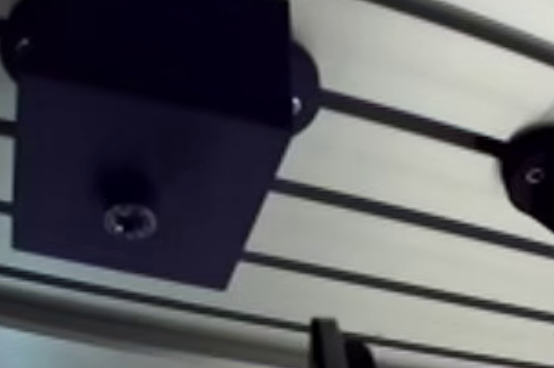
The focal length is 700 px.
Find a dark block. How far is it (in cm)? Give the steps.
Position in the image: (152, 64)
Edges: (18, 95), (285, 147)
Apparent size = sqrt((285 - 18)^2 + (147 - 95)^2) = 272 px
Physical size: about 7.3 cm
Distance = focal length * physical size / apparent size = 700 * 7.3 / 272 = 18.8 cm
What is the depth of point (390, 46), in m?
0.240
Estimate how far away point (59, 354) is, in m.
0.383
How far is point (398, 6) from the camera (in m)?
0.231
